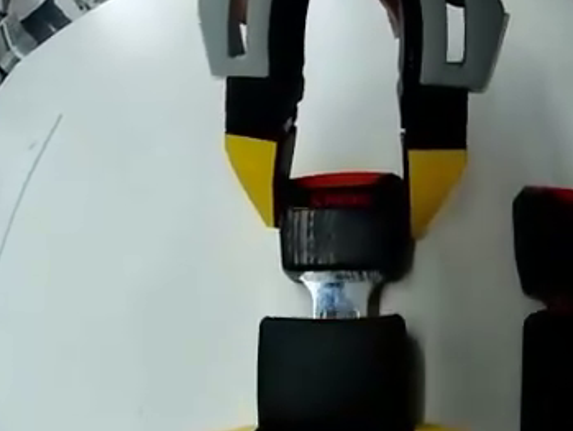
Quick sanity check: the spot at (71, 426) more than 30 cm out from the camera? (Y/N)
N
Determine whether the spot at (240, 397) is positioned farther from the camera than the spot at (517, 392). (Y/N)
Y
Ranking the spot at (345, 58) and the spot at (89, 124) by distance from the camera, which comes out farther?
spot at (89, 124)
Which is further off, the spot at (253, 183) or the spot at (51, 311)?
spot at (51, 311)
